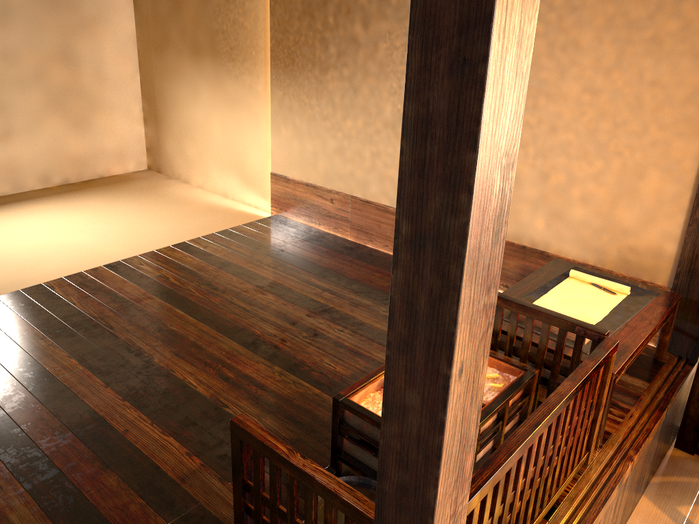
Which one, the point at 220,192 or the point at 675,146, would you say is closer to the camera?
the point at 675,146

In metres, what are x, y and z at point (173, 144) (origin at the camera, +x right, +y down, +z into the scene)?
(-1.56, -0.89, 5.36)

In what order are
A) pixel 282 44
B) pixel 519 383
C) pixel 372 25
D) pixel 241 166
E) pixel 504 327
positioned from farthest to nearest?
pixel 241 166 > pixel 282 44 > pixel 372 25 > pixel 504 327 > pixel 519 383

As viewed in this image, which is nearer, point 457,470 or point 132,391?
point 457,470

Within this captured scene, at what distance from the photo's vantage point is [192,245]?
395 centimetres

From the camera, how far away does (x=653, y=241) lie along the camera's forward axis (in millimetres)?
2860

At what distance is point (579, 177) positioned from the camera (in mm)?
3016

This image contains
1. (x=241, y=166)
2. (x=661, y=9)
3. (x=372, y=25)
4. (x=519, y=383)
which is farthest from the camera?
(x=241, y=166)

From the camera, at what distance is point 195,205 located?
4848 millimetres

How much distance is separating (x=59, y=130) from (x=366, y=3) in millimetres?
2929

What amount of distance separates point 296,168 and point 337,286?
1.23m

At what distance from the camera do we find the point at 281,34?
13.5 ft

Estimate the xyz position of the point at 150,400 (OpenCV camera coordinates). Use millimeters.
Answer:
(-795, 625, 2416)

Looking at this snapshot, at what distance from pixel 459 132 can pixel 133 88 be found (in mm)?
5298

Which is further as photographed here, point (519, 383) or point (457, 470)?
point (519, 383)

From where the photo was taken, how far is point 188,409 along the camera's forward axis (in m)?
2.38

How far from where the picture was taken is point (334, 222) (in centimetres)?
422

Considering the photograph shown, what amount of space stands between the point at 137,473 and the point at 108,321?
3.70 feet

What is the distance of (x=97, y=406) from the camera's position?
2.37 m

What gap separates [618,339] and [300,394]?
1281 mm

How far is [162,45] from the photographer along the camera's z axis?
16.7 ft

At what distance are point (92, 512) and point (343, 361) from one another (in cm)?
119

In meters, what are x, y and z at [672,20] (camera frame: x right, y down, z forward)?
(1.38, -0.96, 2.58)
